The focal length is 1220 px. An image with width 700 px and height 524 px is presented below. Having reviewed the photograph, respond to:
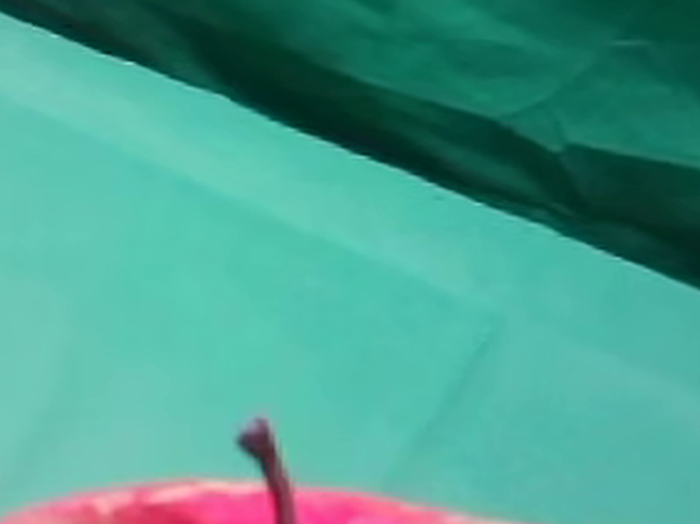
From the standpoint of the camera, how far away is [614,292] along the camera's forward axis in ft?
1.348

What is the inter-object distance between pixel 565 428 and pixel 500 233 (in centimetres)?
8.7

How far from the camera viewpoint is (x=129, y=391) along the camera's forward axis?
36.9 centimetres

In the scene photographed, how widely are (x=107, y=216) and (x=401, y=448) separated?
14.0 cm

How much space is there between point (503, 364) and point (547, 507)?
0.176 ft

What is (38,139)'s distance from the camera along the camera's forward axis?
45.6cm

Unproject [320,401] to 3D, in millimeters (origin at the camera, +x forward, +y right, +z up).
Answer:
(370, -9, -43)

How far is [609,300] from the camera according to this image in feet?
1.337

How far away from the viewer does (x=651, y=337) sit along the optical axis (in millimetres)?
396

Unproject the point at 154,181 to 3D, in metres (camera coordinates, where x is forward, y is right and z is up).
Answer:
(0.441, -0.071, 0.029)

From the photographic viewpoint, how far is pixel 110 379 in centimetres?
37.2

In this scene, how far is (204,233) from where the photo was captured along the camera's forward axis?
0.421 m

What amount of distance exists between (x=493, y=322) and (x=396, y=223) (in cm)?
5.6

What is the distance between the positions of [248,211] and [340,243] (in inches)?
1.41

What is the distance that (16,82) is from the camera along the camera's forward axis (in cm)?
48.1

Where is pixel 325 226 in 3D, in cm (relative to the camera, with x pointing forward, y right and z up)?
(42.7, -0.9, 1.3)

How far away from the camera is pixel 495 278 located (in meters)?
0.412

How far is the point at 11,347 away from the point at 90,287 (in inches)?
1.36
